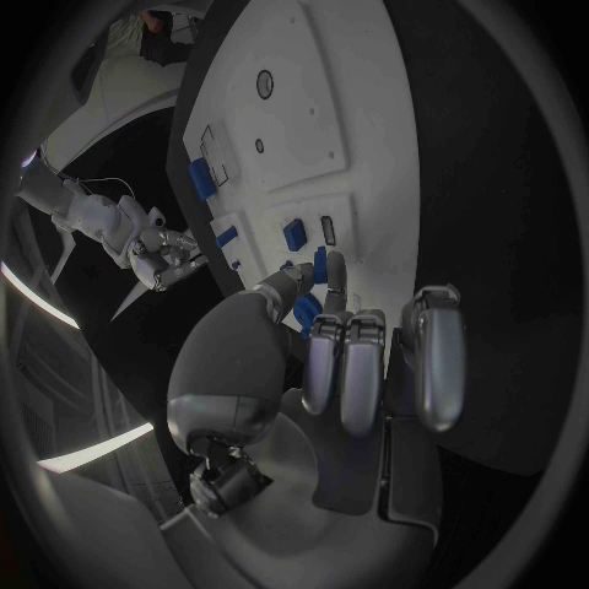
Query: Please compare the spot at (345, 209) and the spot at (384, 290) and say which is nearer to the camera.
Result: That's the spot at (345, 209).
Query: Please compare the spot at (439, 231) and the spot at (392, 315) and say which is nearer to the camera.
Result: That's the spot at (439, 231).
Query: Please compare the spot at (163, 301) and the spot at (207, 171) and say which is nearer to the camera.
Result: That's the spot at (207, 171).
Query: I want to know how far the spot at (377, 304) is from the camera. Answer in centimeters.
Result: Its depth is about 15.7 centimeters.
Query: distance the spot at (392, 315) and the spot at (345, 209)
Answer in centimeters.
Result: Roughly 9.6 centimeters.
